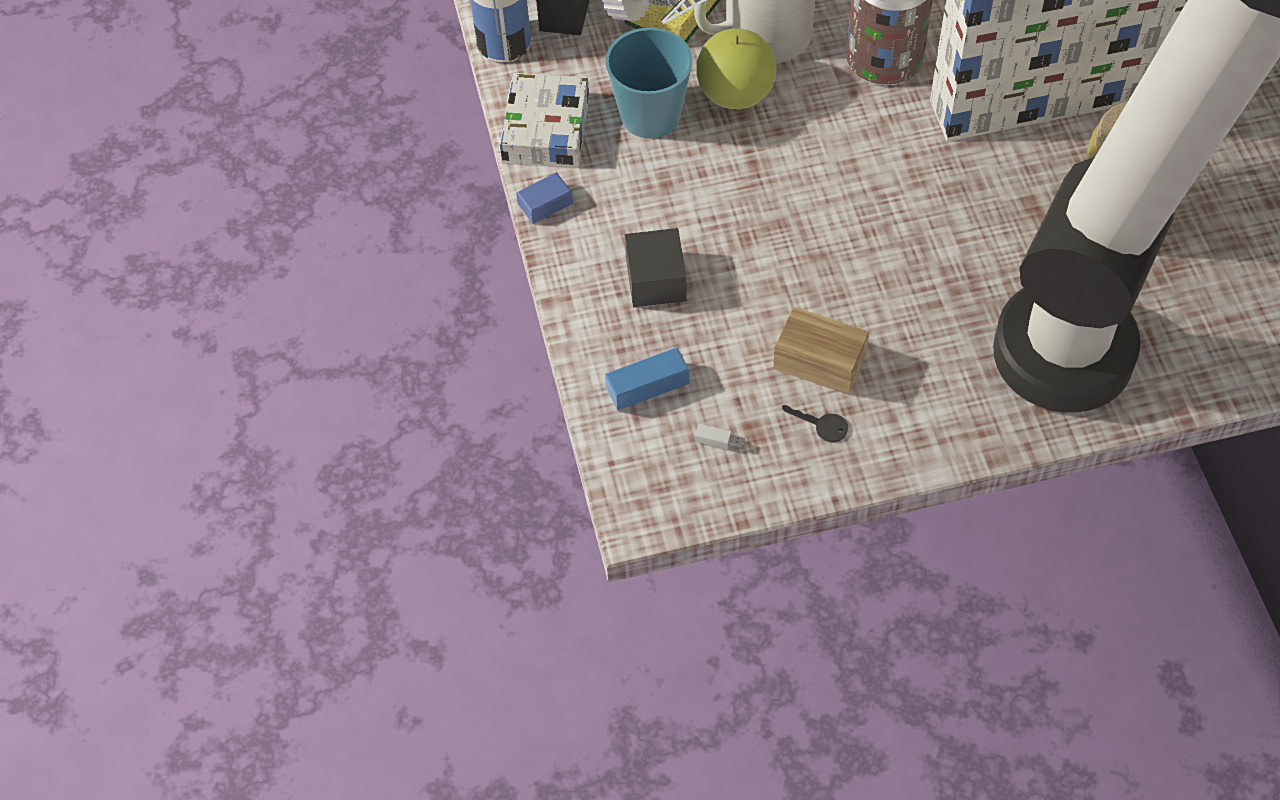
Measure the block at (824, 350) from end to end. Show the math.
Actual span ≈ 7.3 cm
Edges: (779, 336), (861, 363)
Span in the image = sqrt((861 - 779)^2 + (363 - 336)^2) = 86 px
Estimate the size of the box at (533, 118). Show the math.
Actual span ≈ 7.4 cm
Edges: (504, 117), (584, 122)
Span in the image = sqrt((584 - 504)^2 + (122 - 117)^2) = 80 px
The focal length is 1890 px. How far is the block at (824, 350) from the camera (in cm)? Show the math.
Depth = focal length * actual span / span in the image = 1890 * 7.3 / 86 = 160.4 cm
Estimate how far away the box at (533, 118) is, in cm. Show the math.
Depth = focal length * actual span / span in the image = 1890 * 7.4 / 80 = 174.8 cm
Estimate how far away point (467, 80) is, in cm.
287.8
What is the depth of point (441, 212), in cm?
274.8
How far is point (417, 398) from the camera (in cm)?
258.2
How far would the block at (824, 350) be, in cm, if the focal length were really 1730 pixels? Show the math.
Depth = focal length * actual span / span in the image = 1730 * 7.3 / 86 = 146.8 cm
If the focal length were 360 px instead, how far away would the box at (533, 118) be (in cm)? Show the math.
Depth = focal length * actual span / span in the image = 360 * 7.4 / 80 = 33.3 cm
